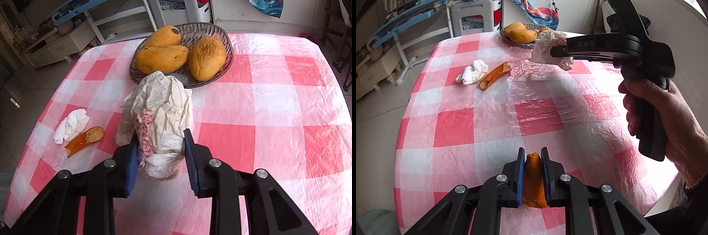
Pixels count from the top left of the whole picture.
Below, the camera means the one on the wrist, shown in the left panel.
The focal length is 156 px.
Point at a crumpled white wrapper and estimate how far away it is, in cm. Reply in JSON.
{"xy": [160, 118], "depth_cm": 10.1}
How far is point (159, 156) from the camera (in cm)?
9.6
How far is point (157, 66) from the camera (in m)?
0.192
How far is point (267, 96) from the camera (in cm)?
14.6
